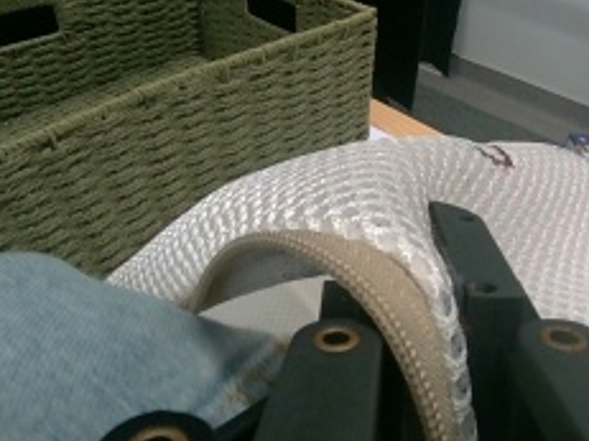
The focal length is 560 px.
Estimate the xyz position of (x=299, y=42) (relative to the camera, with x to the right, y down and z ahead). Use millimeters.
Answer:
(5, -121, 376)

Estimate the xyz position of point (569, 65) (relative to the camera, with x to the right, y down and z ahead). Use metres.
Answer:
(0.801, -0.454, 1.519)

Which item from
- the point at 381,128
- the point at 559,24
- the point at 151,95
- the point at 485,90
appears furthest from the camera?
the point at 485,90

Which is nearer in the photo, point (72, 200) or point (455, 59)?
point (72, 200)

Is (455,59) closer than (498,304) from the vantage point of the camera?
No

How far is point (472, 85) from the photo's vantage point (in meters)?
1.775

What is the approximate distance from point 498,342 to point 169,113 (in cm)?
29.6

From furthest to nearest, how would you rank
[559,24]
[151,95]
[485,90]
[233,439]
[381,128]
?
[485,90], [559,24], [381,128], [151,95], [233,439]

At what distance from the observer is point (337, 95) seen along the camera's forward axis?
0.425 meters

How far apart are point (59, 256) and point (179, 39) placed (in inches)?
13.12

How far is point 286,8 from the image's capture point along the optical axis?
499 mm

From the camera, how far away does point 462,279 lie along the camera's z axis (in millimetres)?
81

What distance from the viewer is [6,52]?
505 mm

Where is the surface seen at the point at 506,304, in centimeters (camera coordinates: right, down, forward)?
(3.0, 1.2, 7.6)

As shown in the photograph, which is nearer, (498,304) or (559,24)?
(498,304)

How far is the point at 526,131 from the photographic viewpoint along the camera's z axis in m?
1.577

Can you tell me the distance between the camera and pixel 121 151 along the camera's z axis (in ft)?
1.095

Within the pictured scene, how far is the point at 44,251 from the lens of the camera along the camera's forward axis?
333 millimetres

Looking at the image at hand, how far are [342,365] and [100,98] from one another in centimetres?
54.3

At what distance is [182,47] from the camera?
0.604 meters

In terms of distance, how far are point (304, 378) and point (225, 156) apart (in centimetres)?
32.8

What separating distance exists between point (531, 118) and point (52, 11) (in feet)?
4.718

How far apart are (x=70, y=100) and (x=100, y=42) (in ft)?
0.206
